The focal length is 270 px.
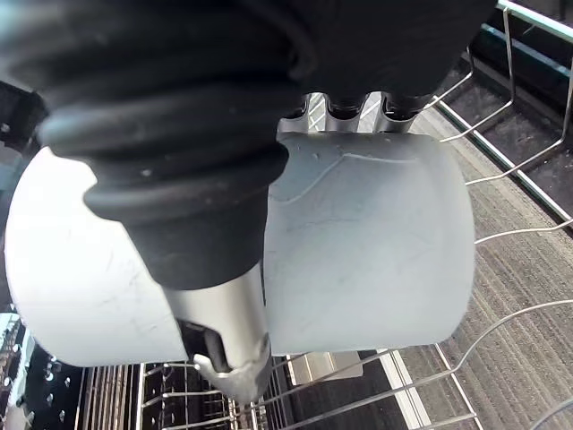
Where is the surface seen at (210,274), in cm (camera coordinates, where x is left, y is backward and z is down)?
(1.5, -6.0, 1.1)

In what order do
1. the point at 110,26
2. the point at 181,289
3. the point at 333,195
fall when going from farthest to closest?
the point at 333,195, the point at 181,289, the point at 110,26

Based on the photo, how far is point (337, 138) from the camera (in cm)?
9.5

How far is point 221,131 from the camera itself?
0.152 feet

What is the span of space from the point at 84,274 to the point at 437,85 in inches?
4.41

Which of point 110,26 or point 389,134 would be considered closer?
point 110,26

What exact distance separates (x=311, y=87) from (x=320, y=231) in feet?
0.137

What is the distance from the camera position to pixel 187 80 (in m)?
0.043

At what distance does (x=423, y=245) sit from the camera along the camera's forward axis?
9.0 centimetres

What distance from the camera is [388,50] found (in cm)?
5.4

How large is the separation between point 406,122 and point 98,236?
0.117 metres

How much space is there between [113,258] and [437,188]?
106 mm

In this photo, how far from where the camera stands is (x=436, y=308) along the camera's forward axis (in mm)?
90

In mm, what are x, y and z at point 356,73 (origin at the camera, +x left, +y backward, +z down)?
(-17, -60, -34)

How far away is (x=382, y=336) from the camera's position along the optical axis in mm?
91

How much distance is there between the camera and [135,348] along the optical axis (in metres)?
0.091

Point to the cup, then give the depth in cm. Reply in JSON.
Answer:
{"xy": [376, 252], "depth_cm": 8.9}

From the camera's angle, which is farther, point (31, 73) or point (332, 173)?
point (332, 173)
